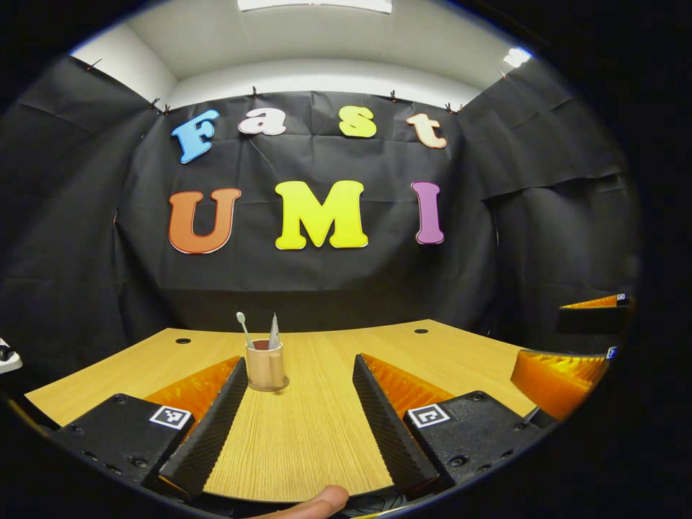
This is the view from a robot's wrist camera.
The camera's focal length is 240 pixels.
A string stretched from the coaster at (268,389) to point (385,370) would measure fourteen inches.
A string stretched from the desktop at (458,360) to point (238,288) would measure twenty-nine inches.
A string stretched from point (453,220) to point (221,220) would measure thirty-eight inches.
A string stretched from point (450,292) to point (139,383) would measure forty-three inches.
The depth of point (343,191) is thirty-four inches.
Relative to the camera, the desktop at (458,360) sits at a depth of nineteen inches.
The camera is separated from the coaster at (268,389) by fourteen inches.
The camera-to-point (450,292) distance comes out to thirty-six inches.
